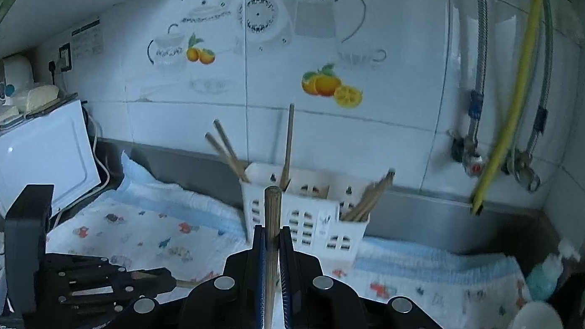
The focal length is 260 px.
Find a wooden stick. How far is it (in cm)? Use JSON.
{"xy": [219, 149], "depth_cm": 34.0}
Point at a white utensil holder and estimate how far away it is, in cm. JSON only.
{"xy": [319, 215], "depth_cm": 34.8}
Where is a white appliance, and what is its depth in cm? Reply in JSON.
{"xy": [47, 149], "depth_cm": 43.6}
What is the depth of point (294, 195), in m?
0.345
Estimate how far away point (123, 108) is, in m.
0.564
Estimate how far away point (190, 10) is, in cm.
39.9
